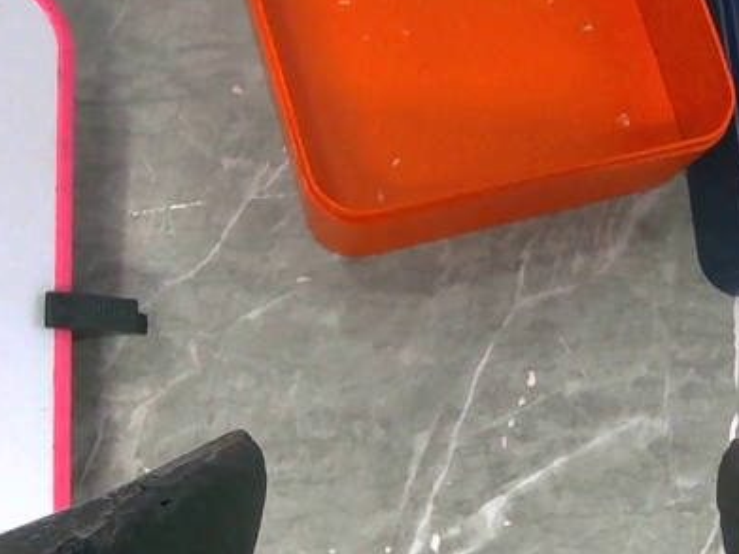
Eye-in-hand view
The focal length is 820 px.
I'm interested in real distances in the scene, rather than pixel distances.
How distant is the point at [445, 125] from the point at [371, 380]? 12.1 centimeters
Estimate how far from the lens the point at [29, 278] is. 31.1 centimeters
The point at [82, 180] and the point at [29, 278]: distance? 7.0 centimeters
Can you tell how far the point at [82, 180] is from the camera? 36.7 centimeters
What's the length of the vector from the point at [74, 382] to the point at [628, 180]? 24.6 centimeters
